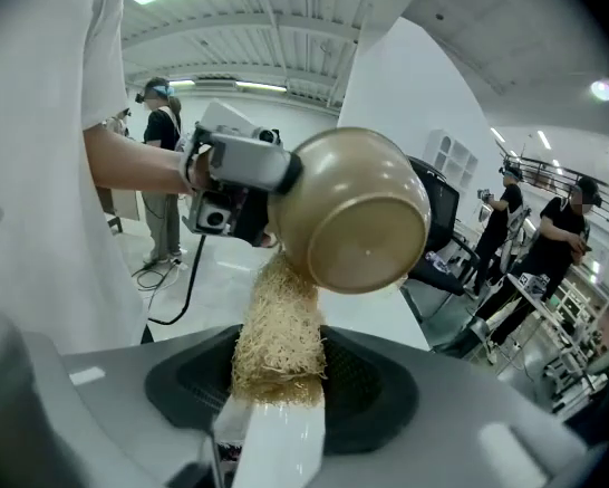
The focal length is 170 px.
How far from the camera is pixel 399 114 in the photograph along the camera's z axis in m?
1.962

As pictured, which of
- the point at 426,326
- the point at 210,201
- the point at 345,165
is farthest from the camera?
the point at 426,326

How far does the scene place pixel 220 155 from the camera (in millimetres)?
104

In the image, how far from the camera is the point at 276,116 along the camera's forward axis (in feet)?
13.469

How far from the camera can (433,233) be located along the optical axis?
119.1 cm

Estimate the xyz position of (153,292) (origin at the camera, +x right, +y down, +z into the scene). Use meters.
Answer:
(-1.309, 0.430, 1.102)

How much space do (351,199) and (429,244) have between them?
1507mm

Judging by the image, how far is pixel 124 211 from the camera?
1280 millimetres

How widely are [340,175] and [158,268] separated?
1.917 meters

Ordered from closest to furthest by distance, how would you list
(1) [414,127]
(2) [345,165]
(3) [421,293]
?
(2) [345,165], (3) [421,293], (1) [414,127]

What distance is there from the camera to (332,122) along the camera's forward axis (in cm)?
419.3

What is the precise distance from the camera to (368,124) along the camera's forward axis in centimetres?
147.6

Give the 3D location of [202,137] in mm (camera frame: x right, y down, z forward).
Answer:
(-96, -105, 130)

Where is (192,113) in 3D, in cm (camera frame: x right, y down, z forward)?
(-325.1, -402.3, 365.9)

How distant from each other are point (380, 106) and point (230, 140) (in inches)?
110.31

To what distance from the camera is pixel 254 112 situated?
400.3 cm

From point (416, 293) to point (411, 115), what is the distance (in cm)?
242.3

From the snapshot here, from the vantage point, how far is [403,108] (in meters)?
1.921

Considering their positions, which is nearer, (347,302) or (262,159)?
(262,159)

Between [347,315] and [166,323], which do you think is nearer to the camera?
[347,315]

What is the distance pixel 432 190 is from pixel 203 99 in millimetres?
5926

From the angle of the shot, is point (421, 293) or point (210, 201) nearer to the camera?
point (210, 201)

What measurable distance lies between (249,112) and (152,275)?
4982 millimetres
